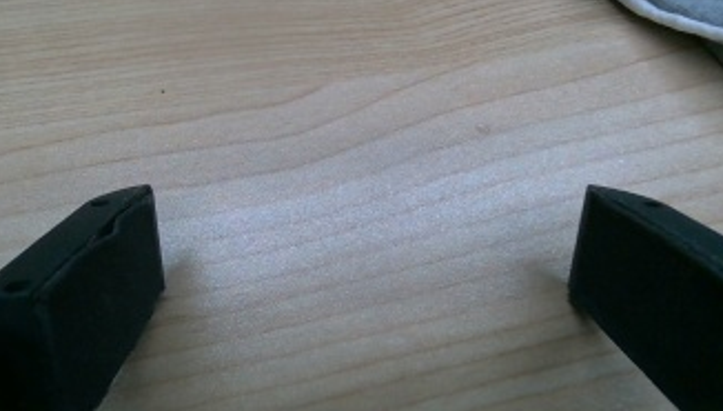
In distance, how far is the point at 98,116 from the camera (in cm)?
11.4

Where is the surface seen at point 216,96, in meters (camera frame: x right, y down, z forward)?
(-0.037, -0.028, 0.119)

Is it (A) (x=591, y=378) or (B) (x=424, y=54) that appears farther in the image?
(B) (x=424, y=54)

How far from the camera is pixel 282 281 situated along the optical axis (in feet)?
0.330

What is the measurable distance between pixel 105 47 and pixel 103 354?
0.090m

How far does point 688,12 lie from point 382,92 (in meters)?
0.082

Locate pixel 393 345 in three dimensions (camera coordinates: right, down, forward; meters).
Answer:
(0.006, 0.027, 0.097)

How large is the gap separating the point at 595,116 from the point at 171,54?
111 millimetres

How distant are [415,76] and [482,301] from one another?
0.194 ft

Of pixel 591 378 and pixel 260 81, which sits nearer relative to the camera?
pixel 591 378

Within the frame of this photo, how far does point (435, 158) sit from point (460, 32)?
0.042 m

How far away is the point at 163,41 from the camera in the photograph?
4.94 inches

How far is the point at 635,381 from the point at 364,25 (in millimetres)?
104

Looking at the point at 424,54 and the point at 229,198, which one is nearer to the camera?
the point at 229,198

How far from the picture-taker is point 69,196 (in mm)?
104

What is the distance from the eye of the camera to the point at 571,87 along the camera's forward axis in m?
0.128

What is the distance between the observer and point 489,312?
10.1cm

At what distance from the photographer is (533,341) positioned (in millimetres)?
99

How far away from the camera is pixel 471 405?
9.3 centimetres

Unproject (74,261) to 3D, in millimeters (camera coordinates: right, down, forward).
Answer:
(-39, 8, 62)

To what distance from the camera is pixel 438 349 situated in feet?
0.319
